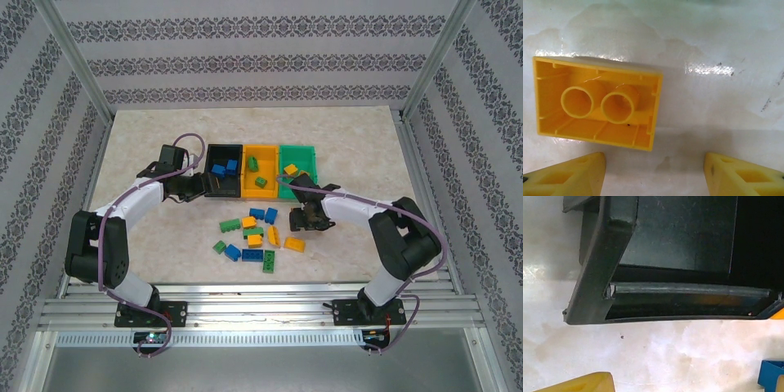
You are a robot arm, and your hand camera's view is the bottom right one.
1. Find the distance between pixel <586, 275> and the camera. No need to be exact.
about 10 cm
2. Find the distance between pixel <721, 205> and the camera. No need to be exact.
about 19 cm
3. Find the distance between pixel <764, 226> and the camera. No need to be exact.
about 17 cm
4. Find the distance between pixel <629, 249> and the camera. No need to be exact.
about 17 cm
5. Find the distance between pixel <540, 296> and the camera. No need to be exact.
about 15 cm
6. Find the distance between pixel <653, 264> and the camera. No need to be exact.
about 18 cm
